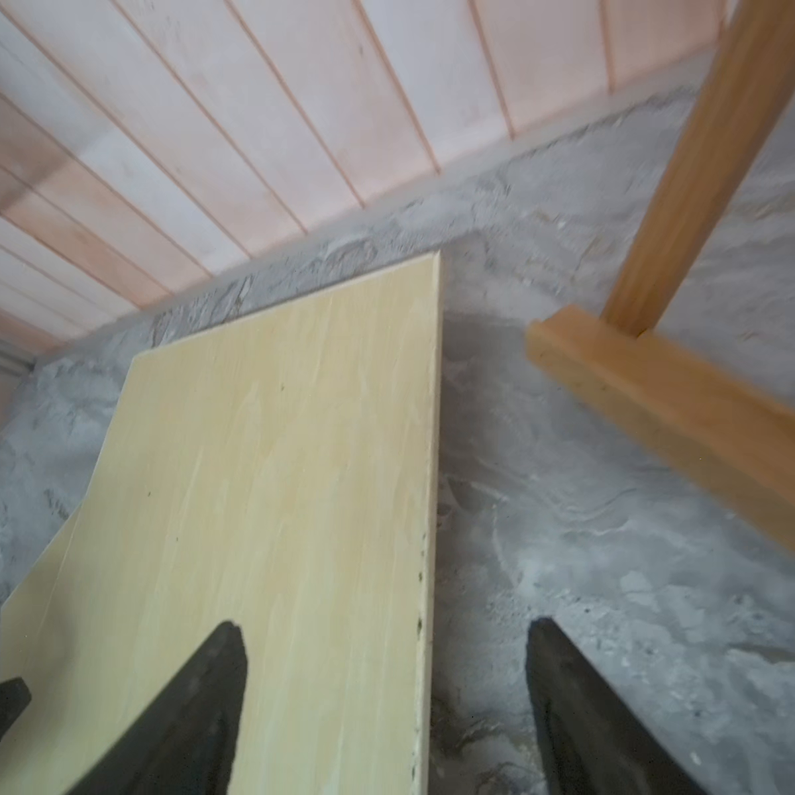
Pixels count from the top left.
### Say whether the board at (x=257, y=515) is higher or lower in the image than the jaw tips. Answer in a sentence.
In the image, the board at (x=257, y=515) appears higher than the jaw tips.

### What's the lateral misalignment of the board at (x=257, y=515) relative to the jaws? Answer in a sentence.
To line the gripper up with the board at (x=257, y=515), it needs to move 7.7 centimetres left.

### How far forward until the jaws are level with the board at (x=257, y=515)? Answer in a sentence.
Along the gripper's pointing direction, the board at (x=257, y=515) lies ahead of the fingertips by 13.3 centimetres.

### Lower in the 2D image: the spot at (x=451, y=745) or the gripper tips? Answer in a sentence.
In the 2D image, the spot at (x=451, y=745) appears lower than the gripper tips.

